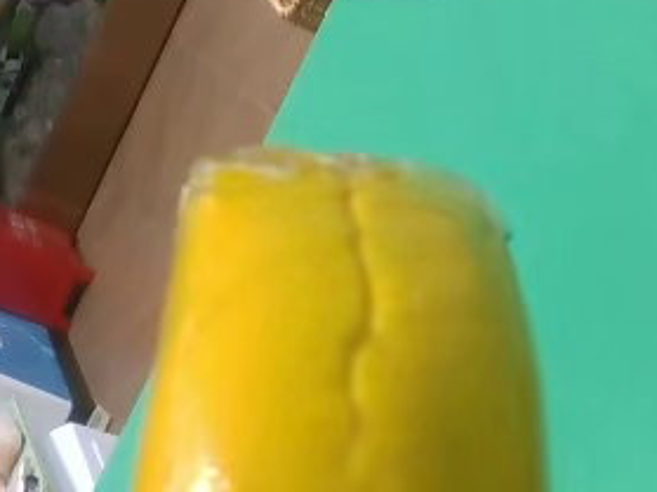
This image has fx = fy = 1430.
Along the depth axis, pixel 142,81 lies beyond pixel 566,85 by 3.69 meters.
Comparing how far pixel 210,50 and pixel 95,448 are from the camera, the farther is pixel 210,50.
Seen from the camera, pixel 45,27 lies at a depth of 4.38 meters.
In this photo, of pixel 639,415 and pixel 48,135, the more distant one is pixel 48,135.
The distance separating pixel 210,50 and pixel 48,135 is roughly 0.66 meters.
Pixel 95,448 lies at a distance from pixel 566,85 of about 1.30 meters.
